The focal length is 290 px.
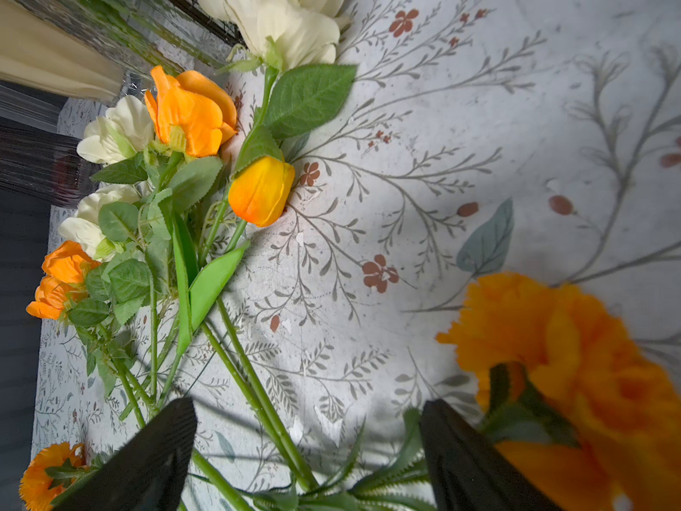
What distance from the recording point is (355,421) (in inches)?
6.11

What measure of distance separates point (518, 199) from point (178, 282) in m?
0.215

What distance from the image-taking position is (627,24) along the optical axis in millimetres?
113

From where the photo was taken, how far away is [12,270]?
53.8 centimetres

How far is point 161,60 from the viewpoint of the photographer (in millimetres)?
209

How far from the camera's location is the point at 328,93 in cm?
16.9

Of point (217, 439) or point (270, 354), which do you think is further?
point (217, 439)

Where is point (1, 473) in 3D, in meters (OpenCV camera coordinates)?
(-0.651, 0.392, 0.486)

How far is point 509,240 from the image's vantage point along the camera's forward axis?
12.7 centimetres

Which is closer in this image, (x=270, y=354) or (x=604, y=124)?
(x=604, y=124)

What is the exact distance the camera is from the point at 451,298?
136mm

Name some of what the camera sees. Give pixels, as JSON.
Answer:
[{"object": "marigold", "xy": [577, 376]}]

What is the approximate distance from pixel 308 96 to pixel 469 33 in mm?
86

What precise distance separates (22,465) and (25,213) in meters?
0.489

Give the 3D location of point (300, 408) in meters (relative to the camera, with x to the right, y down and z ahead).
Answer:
(-0.026, 0.087, 0.174)

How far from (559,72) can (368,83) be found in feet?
0.287

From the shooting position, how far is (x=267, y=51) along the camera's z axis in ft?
0.523

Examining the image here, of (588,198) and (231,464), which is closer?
(588,198)
